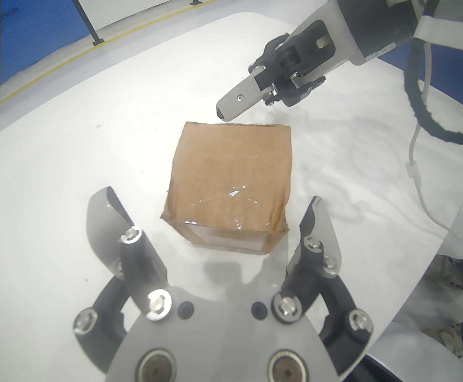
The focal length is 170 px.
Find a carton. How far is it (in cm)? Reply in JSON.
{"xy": [231, 181], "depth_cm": 10.7}
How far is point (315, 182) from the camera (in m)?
0.19
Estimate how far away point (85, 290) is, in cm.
16.1
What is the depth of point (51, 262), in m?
0.18
